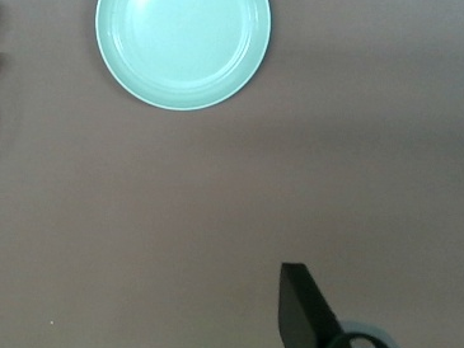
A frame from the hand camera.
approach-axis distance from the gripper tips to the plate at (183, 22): 0.424m
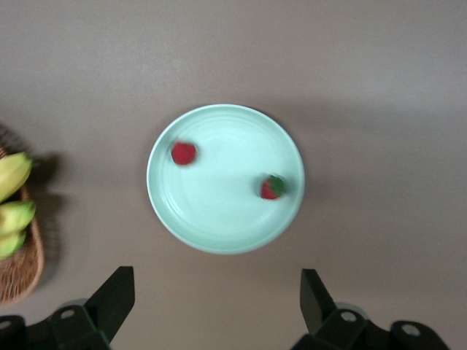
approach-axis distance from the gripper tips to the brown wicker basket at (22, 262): 0.238m
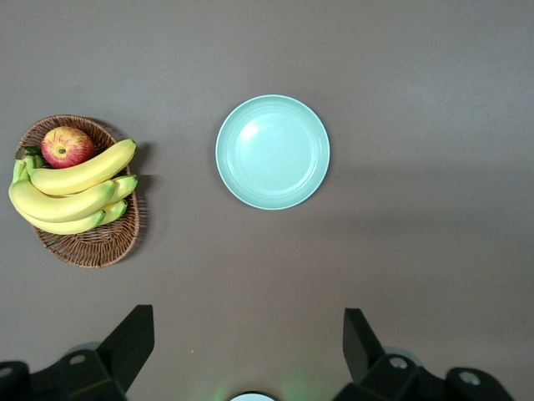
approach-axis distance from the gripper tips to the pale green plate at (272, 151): 0.426m
